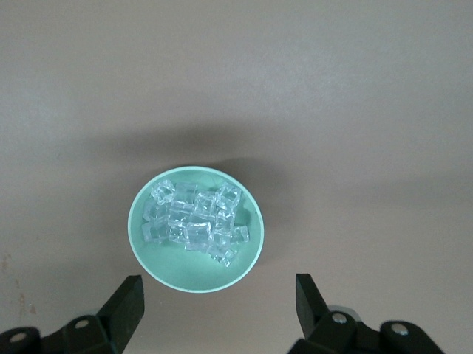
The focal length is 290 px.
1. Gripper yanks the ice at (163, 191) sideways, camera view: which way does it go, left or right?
right
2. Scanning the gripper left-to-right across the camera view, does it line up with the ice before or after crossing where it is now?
before
